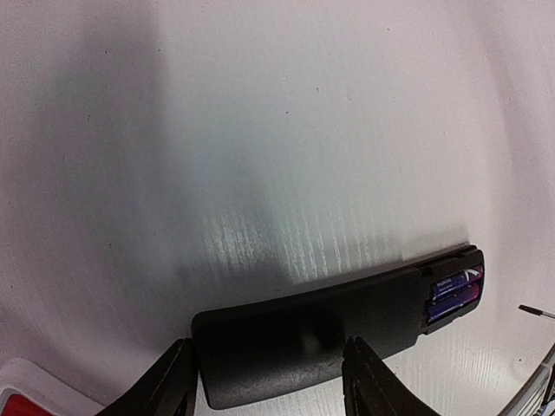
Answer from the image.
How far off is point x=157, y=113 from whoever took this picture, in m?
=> Close to 0.089 m.
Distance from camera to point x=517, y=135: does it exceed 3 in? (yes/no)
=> yes
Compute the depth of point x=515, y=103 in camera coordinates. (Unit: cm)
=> 15.7 cm, roughly.
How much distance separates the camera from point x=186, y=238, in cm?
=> I'd say 9.4 cm.
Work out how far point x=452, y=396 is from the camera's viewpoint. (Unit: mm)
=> Point x=452, y=396 sits about 149 mm away.
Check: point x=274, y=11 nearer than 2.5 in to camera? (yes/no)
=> no
